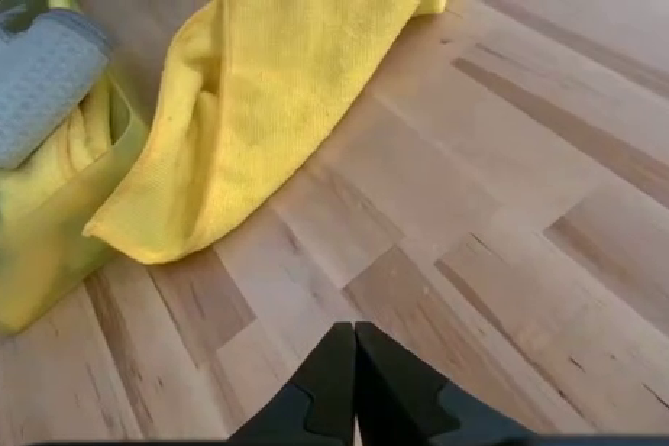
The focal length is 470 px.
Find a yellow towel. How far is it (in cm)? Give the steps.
Position in the image: (272, 62)
Edges: (176, 36), (306, 155)
Span in the image = sqrt((306 - 176)**2 + (155 - 36)**2) = 176 px
Real span ~ 11.0 cm
Distance from the camera = focal length * real span / span in the image = 470 * 11.0 / 176 = 29.4 cm
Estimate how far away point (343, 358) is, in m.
0.085
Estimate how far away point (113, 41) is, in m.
0.435
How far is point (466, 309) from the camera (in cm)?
22.0
